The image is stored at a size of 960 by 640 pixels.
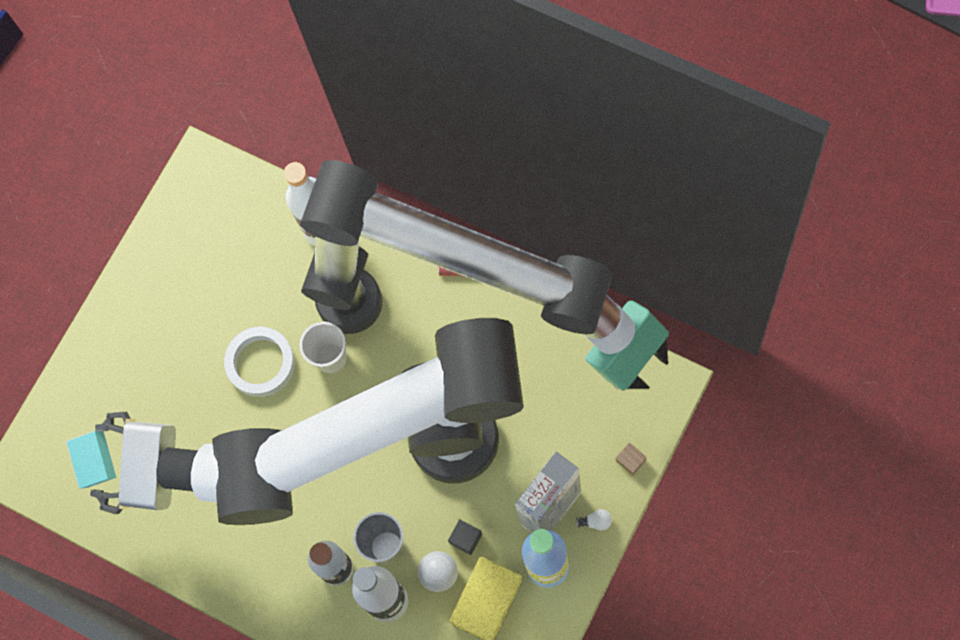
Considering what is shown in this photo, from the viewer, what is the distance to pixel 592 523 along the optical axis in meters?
2.361

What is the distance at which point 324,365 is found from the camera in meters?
2.404

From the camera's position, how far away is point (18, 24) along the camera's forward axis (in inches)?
144.52

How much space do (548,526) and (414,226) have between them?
517mm

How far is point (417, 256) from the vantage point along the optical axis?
2.089m

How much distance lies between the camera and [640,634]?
10.440 ft

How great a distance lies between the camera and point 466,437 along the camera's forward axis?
2.198 meters

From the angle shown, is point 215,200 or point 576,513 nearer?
point 576,513

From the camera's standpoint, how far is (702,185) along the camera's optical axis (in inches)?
103.66

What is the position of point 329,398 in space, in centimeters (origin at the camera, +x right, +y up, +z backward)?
(-22.4, -11.7, -246.9)

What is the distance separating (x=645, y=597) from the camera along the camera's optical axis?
3.202m

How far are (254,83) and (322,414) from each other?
1595 millimetres

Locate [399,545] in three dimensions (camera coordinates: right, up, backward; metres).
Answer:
(-0.112, -0.313, -2.300)

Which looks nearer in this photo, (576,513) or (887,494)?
(576,513)

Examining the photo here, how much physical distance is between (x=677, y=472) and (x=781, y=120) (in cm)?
114.7

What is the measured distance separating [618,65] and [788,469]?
117.2 centimetres

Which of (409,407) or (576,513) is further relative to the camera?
(576,513)
